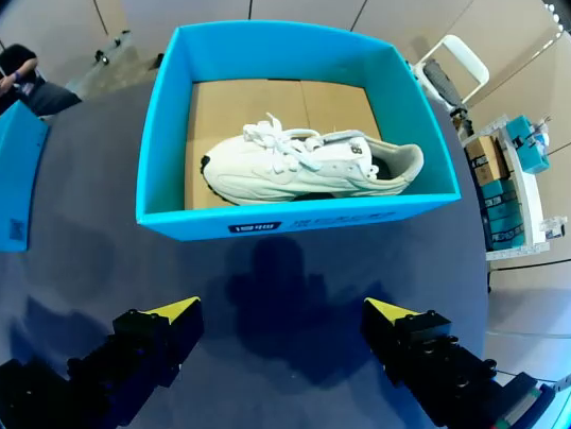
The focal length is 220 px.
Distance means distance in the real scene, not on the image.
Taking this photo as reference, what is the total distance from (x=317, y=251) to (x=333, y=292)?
6.8 cm

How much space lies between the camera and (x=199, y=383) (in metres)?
0.250

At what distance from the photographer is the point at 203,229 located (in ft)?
0.742

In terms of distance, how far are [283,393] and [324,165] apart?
338 millimetres

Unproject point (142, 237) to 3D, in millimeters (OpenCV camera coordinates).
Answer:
(-213, 33, 284)

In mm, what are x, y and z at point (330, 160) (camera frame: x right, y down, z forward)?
(50, -59, 239)

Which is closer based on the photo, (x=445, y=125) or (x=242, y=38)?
(x=242, y=38)

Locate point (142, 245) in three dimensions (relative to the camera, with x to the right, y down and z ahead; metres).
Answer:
(-0.212, 0.045, 0.282)

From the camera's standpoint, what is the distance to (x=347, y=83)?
0.401 m

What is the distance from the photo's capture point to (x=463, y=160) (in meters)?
0.448

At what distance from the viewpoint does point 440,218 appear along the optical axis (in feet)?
1.267

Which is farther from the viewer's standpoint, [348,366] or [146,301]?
[348,366]

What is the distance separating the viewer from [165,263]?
0.283 metres

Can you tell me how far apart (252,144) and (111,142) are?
0.282 metres

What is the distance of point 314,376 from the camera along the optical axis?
0.926 ft

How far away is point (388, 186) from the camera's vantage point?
26.4 cm

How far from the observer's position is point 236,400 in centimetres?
25.2

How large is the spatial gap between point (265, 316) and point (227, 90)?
0.384m

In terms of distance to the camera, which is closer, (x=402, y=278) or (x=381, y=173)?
(x=381, y=173)

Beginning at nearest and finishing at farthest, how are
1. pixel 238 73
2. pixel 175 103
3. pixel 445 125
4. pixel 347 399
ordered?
pixel 175 103
pixel 347 399
pixel 238 73
pixel 445 125

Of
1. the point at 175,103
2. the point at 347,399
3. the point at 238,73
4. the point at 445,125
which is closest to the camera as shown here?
the point at 175,103

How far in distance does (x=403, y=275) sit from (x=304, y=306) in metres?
0.187

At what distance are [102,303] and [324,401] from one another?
39.9 centimetres
